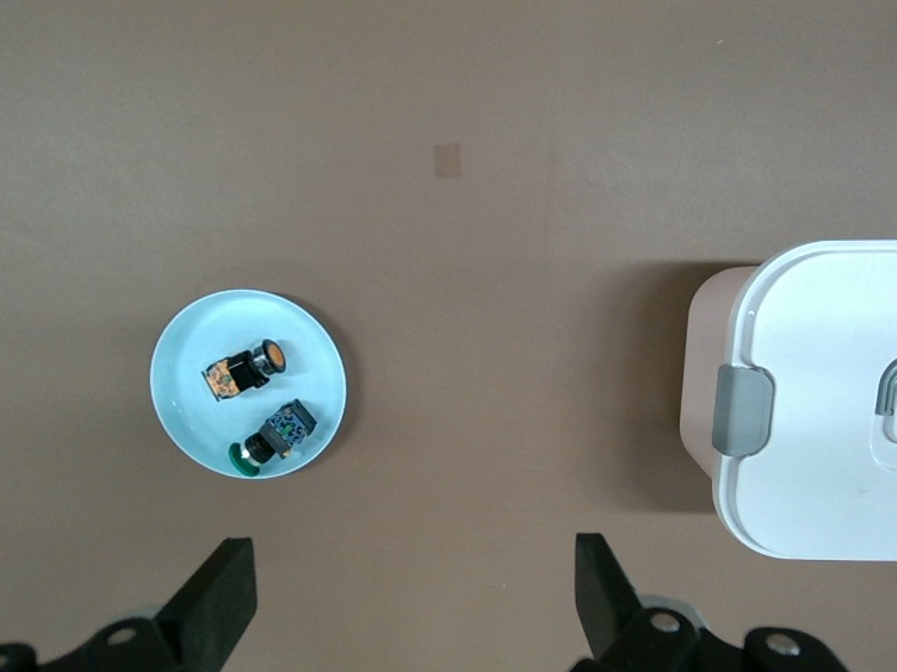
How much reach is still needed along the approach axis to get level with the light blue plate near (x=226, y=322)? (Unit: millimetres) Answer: 361mm
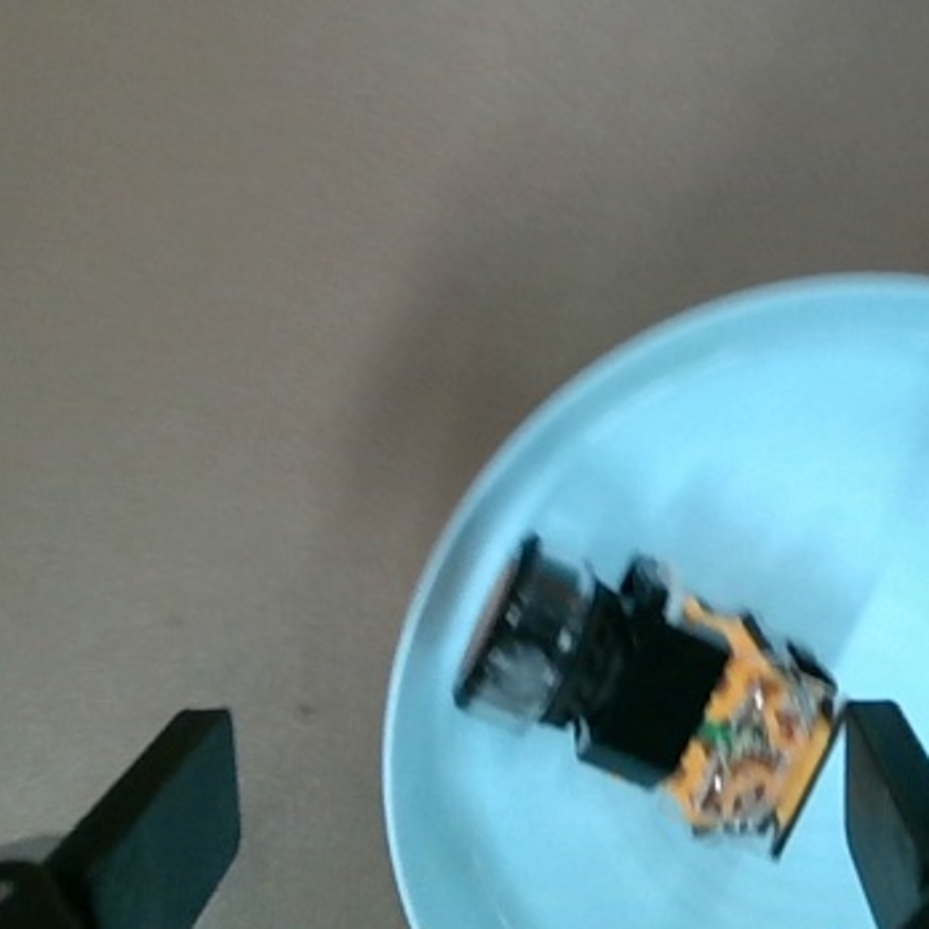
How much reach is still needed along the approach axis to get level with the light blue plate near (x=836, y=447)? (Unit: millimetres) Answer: 54mm
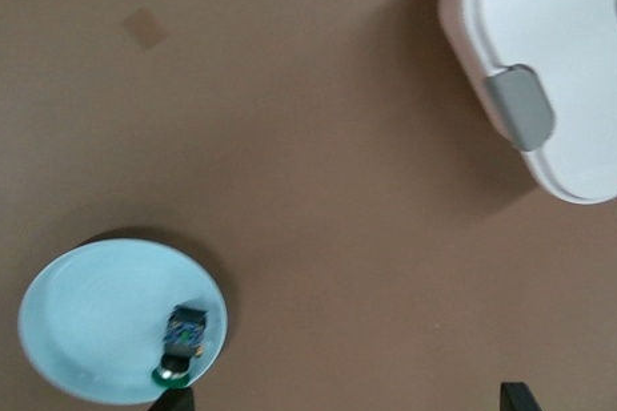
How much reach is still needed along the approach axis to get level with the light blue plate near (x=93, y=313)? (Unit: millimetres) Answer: 342mm
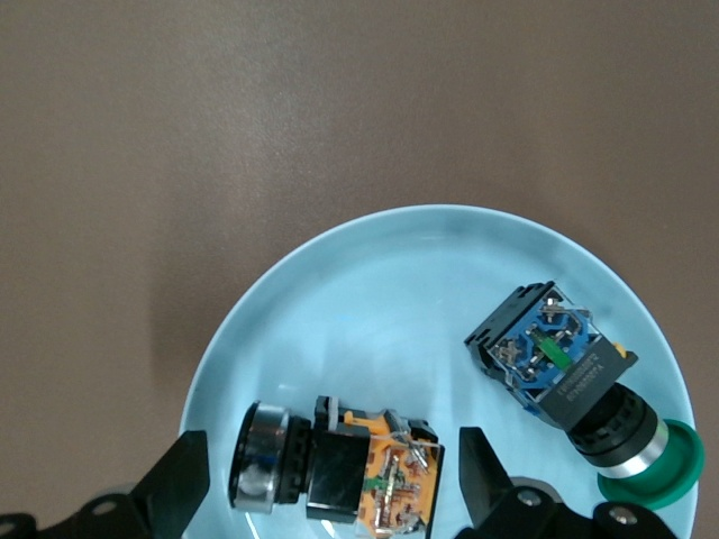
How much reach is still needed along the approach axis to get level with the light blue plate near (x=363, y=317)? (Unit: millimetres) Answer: 10mm
